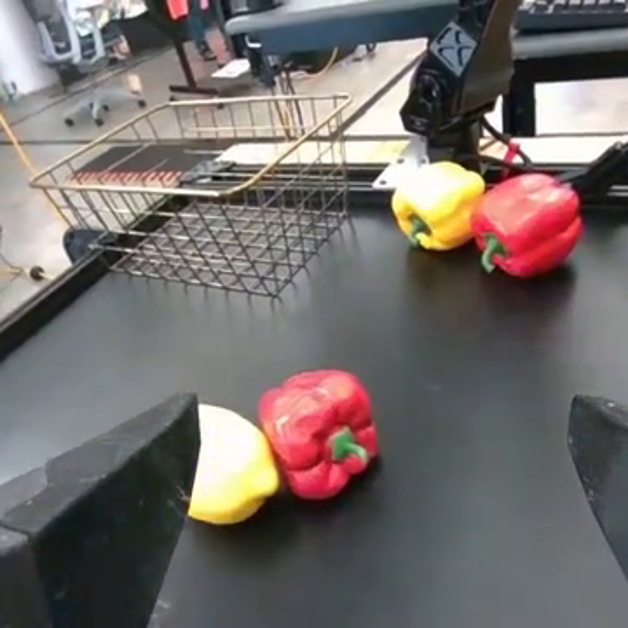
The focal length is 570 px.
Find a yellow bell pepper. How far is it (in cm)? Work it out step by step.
Location: (436, 201)
Opposite edges: (423, 248), (447, 161)
Span in the image = √((447 − 423)² + (248 − 161)²) = 90 px
Real span ≈ 8.3 cm
Depth = focal length × real span ÷ span in the image = 570 × 8.3 ÷ 90 = 52.6 cm
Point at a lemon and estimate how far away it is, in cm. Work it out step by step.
Location: (231, 466)
Opposite edges: (233, 524), (242, 418)
Span in the image = √((242 − 233)² + (524 − 418)²) = 106 px
Real span ≈ 6.0 cm
Depth = focal length × real span ÷ span in the image = 570 × 6.0 ÷ 106 = 32.3 cm
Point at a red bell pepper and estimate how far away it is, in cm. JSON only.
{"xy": [318, 433], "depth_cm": 32.3}
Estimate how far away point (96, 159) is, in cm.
385.4
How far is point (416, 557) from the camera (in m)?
0.307
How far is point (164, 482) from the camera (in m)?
0.089
